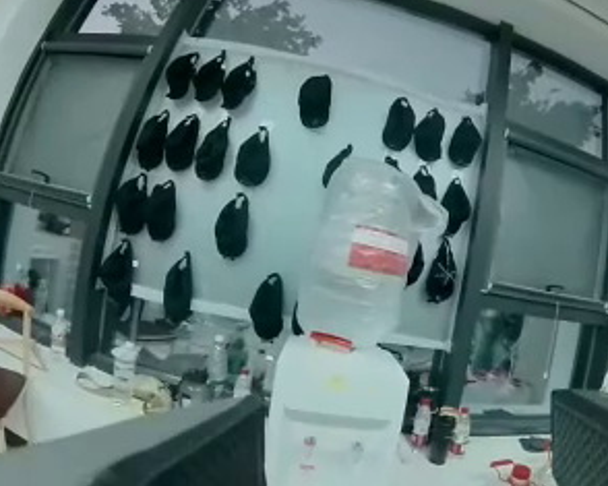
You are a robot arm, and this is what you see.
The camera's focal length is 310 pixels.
Operator: Estimate the camera's range to the surface at column 515, row 197. (Unit: feet)
Robot: 4.0 ft
Operator: Is the surface at column 234, row 3 more than 2 ft from where the picture was taken?
Robot: Yep
Operator: What is the distance between the camera and the surface at column 329, row 369 (feet)?
Robot: 2.1 ft
